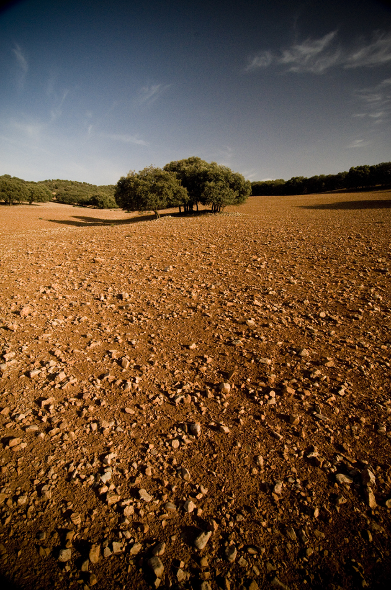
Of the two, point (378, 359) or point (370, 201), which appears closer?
point (378, 359)

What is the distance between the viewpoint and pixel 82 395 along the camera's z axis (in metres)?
3.88

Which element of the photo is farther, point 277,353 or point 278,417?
point 277,353

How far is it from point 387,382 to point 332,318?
214 centimetres

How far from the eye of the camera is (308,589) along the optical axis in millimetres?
2080

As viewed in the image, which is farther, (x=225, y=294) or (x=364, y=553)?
(x=225, y=294)

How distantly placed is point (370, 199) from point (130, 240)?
174 ft

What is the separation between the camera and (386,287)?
779 cm

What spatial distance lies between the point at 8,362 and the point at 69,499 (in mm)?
3000

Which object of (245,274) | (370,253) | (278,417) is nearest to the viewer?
(278,417)

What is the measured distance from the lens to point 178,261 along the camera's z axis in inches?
420

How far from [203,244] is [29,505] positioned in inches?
477

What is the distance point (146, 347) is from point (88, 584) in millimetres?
3357

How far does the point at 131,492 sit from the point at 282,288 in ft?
21.9

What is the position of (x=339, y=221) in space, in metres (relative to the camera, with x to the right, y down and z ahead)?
(12.28, -6.29, 21.05)

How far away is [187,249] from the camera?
1243 cm

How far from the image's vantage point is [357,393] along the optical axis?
12.9 feet

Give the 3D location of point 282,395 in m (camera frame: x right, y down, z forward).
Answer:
(1.40, 1.61, 3.95)

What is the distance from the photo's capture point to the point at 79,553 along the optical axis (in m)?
2.20

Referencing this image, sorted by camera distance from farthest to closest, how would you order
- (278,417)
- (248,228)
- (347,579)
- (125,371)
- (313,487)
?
1. (248,228)
2. (125,371)
3. (278,417)
4. (313,487)
5. (347,579)

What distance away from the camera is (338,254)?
36.2 ft

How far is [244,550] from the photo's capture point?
7.41ft

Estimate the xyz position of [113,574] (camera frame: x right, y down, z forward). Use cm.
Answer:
(-70, 240, 212)
